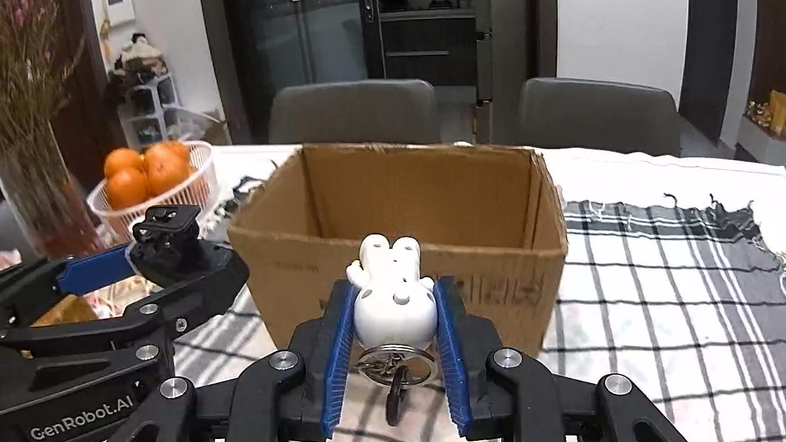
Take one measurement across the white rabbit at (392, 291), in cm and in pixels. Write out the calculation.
True size: about 2.3 cm
Endpoints: (358, 296), (432, 287)
Size in the image = sqrt((432 - 358)^2 + (296 - 287)^2) = 75 px
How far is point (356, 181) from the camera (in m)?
0.37
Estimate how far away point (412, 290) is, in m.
0.11
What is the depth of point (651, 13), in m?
1.05
